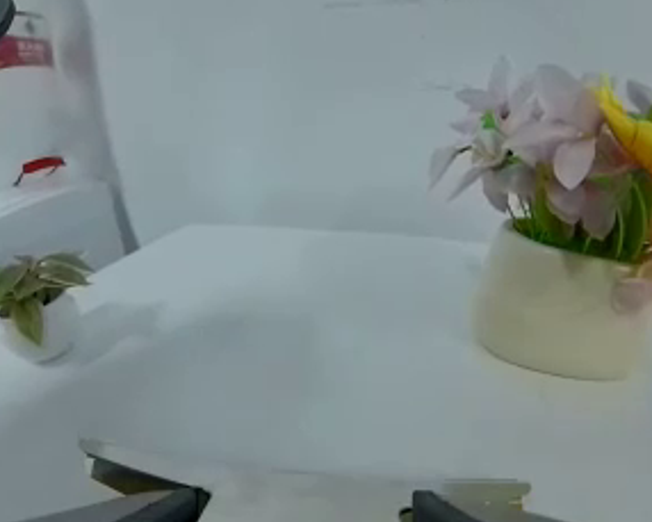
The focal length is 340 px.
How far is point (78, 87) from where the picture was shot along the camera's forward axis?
0.55 meters

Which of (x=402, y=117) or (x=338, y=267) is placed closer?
(x=338, y=267)

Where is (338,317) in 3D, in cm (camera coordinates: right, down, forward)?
(1.0, 4.3, 26.1)

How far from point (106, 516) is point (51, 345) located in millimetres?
196

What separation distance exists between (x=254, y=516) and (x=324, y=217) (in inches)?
18.81

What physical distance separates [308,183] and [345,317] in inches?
12.25

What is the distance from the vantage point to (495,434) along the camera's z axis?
0.498 feet

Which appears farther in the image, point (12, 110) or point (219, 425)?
point (12, 110)

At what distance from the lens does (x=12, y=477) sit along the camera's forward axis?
113 mm

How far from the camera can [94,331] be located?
9.61 inches

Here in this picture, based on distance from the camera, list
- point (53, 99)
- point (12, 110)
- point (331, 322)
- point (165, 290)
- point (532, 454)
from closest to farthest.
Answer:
point (532, 454), point (331, 322), point (165, 290), point (12, 110), point (53, 99)

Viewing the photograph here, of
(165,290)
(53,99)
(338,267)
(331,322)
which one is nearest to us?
(331,322)

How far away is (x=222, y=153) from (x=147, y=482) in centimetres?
53.2

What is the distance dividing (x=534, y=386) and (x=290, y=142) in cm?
44.8

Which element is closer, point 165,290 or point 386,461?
point 386,461

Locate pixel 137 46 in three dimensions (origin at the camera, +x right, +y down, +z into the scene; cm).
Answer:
(-31.2, -38.2, 51.7)

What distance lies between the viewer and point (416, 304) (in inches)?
11.08

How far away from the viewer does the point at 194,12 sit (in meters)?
0.48

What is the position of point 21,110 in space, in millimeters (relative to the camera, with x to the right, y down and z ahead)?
(-504, -281, 456)

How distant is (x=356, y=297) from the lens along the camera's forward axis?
29.3 centimetres

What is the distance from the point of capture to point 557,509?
0.358ft

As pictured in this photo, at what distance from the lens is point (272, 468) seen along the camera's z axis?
0.447ft

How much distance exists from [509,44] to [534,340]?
1.297ft
